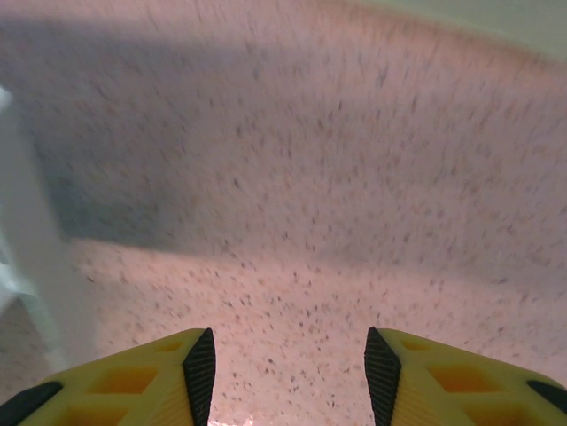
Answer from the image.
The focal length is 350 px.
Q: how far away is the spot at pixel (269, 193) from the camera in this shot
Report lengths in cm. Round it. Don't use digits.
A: Twenty centimetres
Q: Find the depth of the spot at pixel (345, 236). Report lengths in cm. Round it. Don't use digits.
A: Nineteen centimetres
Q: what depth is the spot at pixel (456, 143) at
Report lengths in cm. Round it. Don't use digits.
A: Nineteen centimetres
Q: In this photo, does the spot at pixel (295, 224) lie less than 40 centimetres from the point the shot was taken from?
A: Yes
